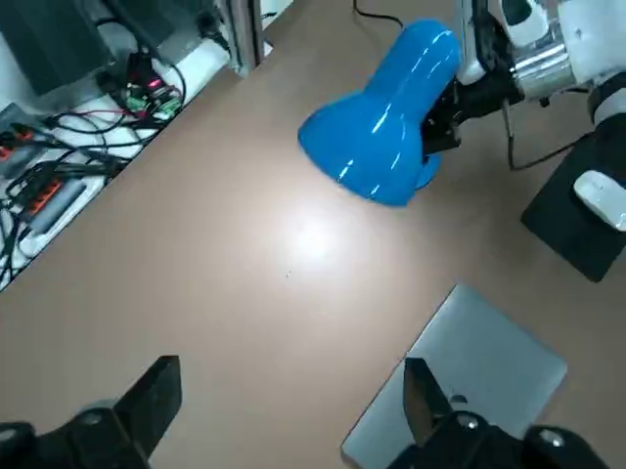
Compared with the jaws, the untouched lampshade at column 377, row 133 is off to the right.
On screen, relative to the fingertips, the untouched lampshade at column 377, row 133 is higher.
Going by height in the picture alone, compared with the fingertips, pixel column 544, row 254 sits higher.
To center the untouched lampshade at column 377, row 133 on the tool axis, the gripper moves 5.2 cm right and 11.3 cm up.
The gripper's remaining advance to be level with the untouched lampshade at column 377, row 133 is 14.4 cm.
